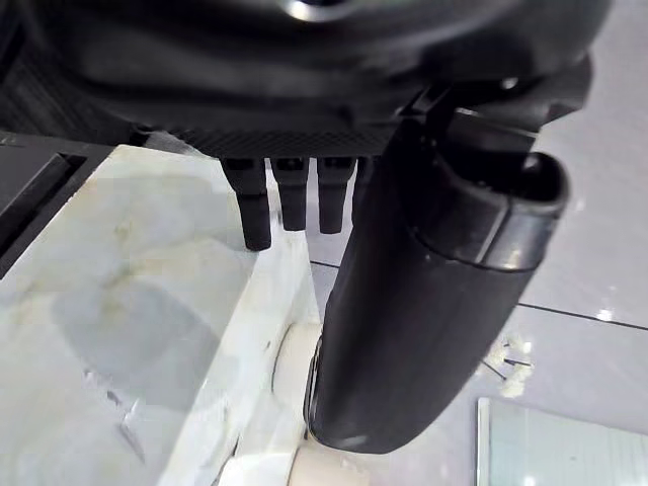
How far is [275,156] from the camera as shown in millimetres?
83

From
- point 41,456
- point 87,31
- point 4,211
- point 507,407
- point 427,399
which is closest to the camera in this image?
point 87,31

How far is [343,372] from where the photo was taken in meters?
0.069

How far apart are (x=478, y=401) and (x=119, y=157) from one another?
2.154 ft

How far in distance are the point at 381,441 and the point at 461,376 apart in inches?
1.22

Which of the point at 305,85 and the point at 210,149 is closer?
the point at 305,85

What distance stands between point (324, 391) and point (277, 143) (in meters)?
0.063

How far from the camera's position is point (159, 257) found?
188 mm

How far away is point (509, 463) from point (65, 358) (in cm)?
65.7

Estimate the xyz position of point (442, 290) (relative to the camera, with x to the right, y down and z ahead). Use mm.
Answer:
(17, 5, 49)

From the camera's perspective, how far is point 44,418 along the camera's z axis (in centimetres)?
14.0

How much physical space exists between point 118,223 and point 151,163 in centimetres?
5.5

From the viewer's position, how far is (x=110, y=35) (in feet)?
0.138

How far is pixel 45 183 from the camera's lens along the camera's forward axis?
22.5 cm

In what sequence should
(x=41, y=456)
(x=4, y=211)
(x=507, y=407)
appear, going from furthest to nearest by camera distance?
(x=507, y=407) > (x=4, y=211) > (x=41, y=456)

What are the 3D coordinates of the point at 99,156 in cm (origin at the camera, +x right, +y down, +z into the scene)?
(-18.5, -7.8, 23.7)

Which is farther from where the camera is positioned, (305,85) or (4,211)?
(4,211)

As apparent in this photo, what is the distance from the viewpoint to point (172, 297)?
17.5 cm

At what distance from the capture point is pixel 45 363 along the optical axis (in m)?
0.154

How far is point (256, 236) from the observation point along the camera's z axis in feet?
0.549

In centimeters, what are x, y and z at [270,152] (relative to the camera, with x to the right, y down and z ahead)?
(-1.8, -2.7, 8.0)

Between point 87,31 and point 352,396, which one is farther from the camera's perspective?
point 352,396
